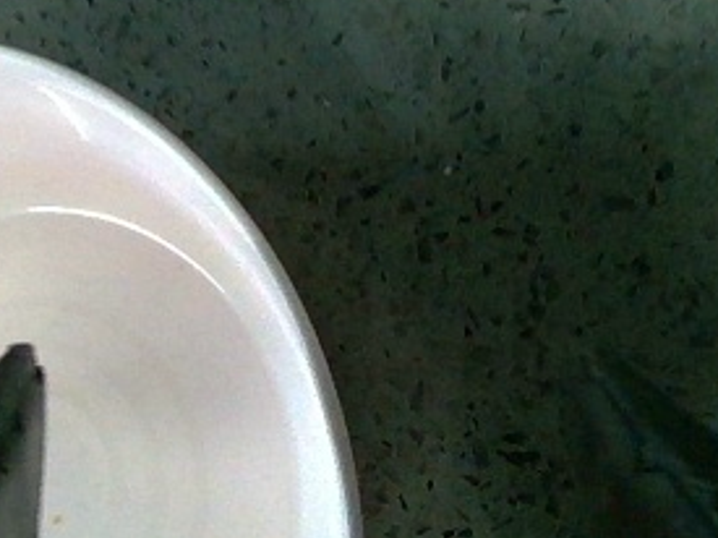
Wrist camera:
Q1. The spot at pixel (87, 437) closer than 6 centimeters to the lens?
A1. No.

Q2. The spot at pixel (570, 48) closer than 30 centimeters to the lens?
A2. Yes.

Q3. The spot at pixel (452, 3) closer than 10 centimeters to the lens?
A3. No.

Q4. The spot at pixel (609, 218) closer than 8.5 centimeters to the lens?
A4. No.

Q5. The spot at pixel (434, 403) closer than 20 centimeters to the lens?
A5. Yes.

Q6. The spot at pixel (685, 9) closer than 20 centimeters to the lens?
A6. Yes.

